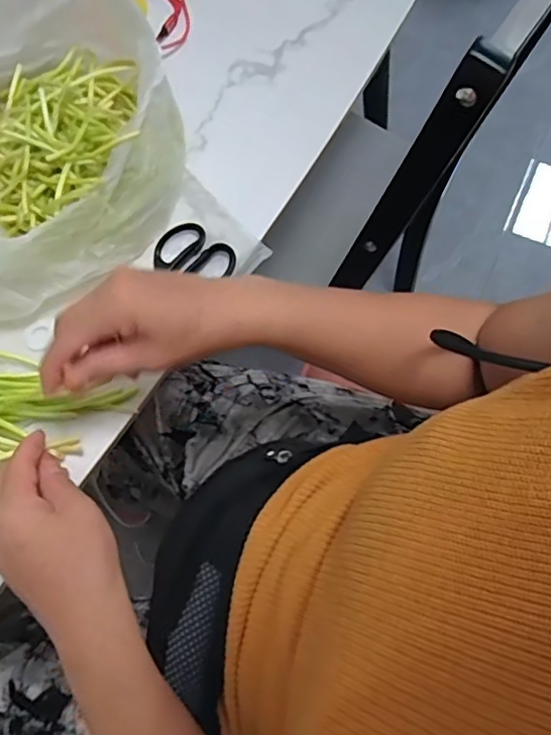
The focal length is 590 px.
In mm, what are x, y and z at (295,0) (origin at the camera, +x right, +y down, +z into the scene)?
(26, -537, 813)

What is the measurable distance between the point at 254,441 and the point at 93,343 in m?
0.28

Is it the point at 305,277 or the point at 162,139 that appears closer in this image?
the point at 162,139

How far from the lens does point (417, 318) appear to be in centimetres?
40.2

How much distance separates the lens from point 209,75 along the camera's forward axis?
890mm

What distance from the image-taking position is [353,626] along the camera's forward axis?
0.28m

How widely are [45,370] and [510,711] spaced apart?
0.939 feet

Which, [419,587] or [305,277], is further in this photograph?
[305,277]

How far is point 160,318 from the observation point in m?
0.34

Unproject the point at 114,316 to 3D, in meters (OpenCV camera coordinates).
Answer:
(-0.095, -0.032, 0.336)

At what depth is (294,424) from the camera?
0.59 meters

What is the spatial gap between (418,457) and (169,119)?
1.236 ft

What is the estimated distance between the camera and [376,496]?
31.1 cm

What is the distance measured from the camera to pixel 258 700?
34.6 centimetres

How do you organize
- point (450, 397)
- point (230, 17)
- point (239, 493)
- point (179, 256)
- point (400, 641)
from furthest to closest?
1. point (230, 17)
2. point (179, 256)
3. point (239, 493)
4. point (450, 397)
5. point (400, 641)

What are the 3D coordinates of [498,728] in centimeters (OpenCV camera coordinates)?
(7.3, 11.8, 21.0)

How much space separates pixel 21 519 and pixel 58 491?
1.36 inches

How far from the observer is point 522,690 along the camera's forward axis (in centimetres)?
21.1

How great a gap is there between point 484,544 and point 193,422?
42.8cm

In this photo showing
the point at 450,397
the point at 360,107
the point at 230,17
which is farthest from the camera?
the point at 360,107

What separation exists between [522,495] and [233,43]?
2.760 ft

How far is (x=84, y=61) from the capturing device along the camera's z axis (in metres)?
0.52
